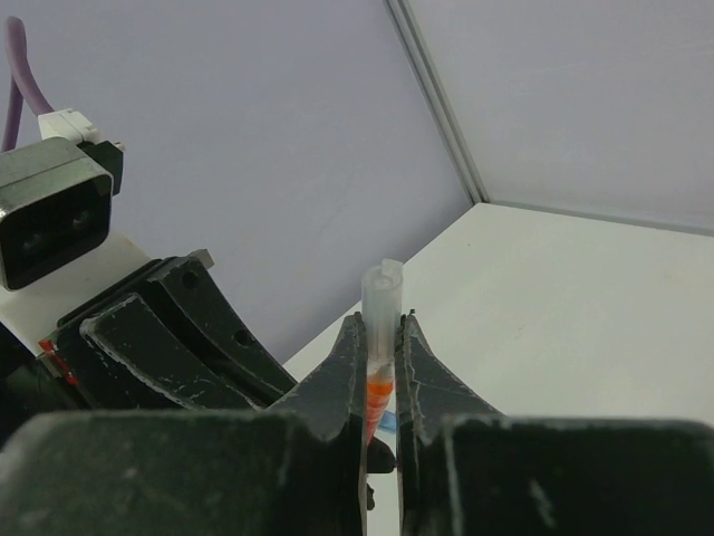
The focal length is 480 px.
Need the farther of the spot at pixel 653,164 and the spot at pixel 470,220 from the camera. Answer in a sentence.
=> Of the spot at pixel 653,164 and the spot at pixel 470,220, the one sitting further away is the spot at pixel 470,220.
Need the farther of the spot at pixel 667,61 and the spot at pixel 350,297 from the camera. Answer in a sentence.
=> Of the spot at pixel 667,61 and the spot at pixel 350,297, the one sitting further away is the spot at pixel 350,297.
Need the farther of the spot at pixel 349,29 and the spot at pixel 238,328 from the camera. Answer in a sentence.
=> Of the spot at pixel 349,29 and the spot at pixel 238,328, the one sitting further away is the spot at pixel 349,29.
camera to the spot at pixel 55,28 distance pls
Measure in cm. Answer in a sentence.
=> The camera sees the spot at pixel 55,28 at a depth of 63.5 cm.
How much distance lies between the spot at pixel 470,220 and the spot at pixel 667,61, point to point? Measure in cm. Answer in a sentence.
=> In the real scene, the spot at pixel 470,220 and the spot at pixel 667,61 are separated by 44.4 cm, point to point.
